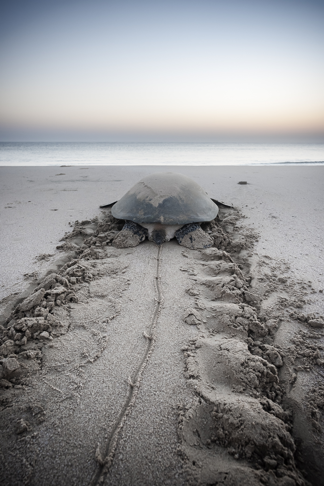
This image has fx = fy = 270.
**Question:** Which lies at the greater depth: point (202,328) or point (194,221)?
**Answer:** Point (194,221) is deeper.

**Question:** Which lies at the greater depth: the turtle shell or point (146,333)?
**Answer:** The turtle shell is deeper.

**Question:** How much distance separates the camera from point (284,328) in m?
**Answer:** Somewhere near 1.25 m.

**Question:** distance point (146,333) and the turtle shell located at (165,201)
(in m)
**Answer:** That's roughly 1.08 m.

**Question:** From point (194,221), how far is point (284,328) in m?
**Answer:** I'd say 0.97 m.

